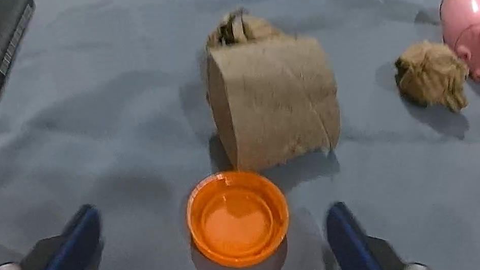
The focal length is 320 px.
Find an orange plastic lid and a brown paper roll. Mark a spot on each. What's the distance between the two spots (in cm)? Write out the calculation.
Orange plastic lid: pixel (237, 218), depth ≈ 12.7 cm
Brown paper roll: pixel (273, 101), depth ≈ 12.8 cm
Gap across the image ≈ 5.1 cm
Depth gap = 12.8 - 12.7 = 0.1 cm
Straight-line distance = √(gap across the image² + depth gap²) = √(5.1² + 0.1²) = 5.1 cm
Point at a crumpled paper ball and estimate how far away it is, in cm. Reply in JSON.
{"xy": [433, 75], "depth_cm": 16.2}
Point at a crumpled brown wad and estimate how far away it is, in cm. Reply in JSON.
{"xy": [240, 29], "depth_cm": 16.5}
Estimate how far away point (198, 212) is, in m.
0.12
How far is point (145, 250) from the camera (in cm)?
11.8
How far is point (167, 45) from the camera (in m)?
0.20
